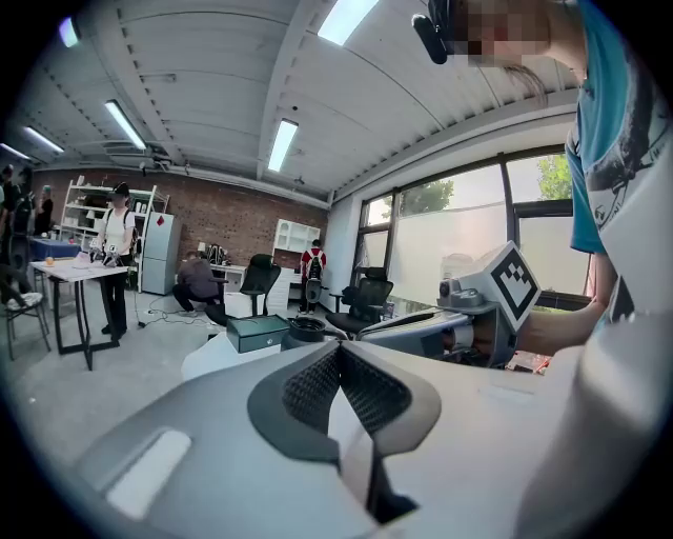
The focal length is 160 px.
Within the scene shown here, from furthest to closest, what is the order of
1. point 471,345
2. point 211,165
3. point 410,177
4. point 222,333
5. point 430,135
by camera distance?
point 211,165
point 410,177
point 430,135
point 222,333
point 471,345

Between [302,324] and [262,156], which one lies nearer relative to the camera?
[302,324]

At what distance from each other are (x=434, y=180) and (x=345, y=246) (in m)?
1.987

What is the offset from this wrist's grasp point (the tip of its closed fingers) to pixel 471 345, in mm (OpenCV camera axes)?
(120, 24, 7)

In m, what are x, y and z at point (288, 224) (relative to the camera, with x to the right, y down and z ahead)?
(-1.129, -0.930, 3.445)

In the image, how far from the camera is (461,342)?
0.385 ft

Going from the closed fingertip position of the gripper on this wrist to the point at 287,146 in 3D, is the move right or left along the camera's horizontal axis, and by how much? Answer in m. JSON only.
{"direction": "left", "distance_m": 0.676}

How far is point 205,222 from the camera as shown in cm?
270.3

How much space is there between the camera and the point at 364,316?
1983 mm

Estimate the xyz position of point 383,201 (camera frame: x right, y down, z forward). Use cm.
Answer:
(87.4, -125.6, 291.9)

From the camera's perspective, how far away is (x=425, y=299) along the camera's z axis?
1990 millimetres

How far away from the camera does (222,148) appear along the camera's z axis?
2091 mm

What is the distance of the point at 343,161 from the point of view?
2477 millimetres

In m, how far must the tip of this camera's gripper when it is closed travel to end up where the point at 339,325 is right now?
1.680

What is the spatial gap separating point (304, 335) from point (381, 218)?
2.934 meters

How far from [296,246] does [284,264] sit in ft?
1.610

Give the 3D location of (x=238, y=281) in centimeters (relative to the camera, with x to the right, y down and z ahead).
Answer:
(-204.0, 32.3, 290.9)

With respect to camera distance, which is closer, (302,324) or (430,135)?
(302,324)

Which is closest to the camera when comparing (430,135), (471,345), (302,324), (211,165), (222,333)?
(471,345)

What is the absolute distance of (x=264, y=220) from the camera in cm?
332.1

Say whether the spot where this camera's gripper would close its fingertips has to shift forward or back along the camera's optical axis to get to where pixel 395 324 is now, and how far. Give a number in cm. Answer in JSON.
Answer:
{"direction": "forward", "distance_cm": 6.9}

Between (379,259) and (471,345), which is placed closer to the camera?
(471,345)

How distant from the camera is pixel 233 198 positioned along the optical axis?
2.947 m

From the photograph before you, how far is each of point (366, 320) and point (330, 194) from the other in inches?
121.17

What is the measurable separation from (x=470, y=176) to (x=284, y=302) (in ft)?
12.035

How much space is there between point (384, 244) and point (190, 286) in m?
3.171

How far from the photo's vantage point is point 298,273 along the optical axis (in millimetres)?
3550
